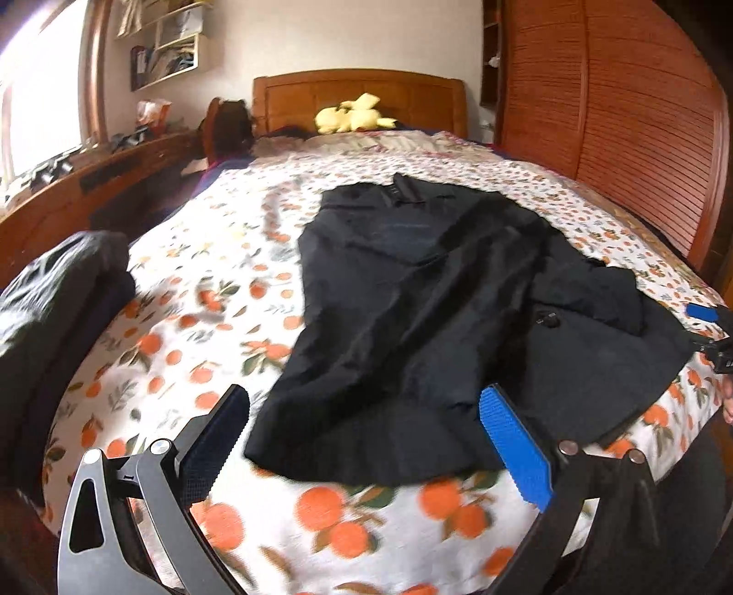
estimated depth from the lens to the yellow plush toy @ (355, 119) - 143.9 cm
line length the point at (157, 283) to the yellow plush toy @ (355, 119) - 158.8 cm
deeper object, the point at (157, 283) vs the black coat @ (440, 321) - the point at (157, 283)
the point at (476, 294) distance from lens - 27.1 cm
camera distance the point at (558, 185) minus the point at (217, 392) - 52.9 cm
